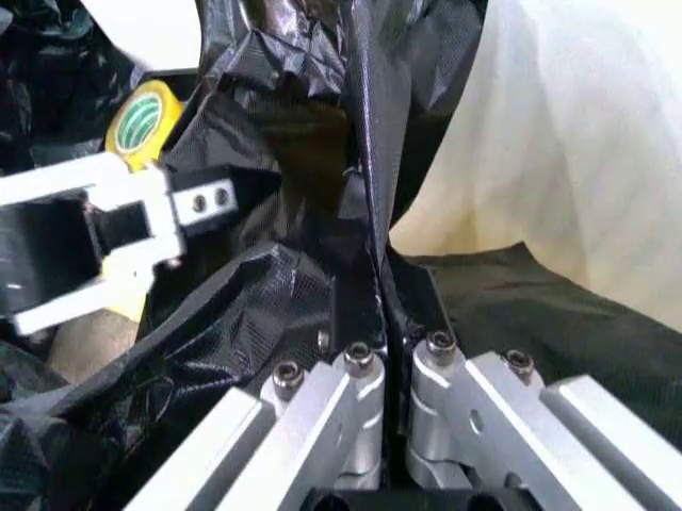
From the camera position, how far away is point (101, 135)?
54.2cm

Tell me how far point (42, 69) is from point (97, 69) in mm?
79

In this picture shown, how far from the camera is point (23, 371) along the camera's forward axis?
0.472 meters

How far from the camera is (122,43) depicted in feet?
2.027

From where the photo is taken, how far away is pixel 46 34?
0.563m

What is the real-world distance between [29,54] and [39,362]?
35.6cm

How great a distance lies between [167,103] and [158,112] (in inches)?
0.77

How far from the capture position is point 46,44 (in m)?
0.563

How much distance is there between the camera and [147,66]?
0.642 meters

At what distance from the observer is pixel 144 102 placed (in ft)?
1.788

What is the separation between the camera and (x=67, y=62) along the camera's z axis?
1.928 ft

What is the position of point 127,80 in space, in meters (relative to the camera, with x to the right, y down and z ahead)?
(-0.378, -0.239, 0.623)

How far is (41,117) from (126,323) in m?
0.283

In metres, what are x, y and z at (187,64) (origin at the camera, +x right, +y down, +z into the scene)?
(-0.264, -0.255, 0.611)

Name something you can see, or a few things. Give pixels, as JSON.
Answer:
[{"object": "bag", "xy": [310, 137]}]
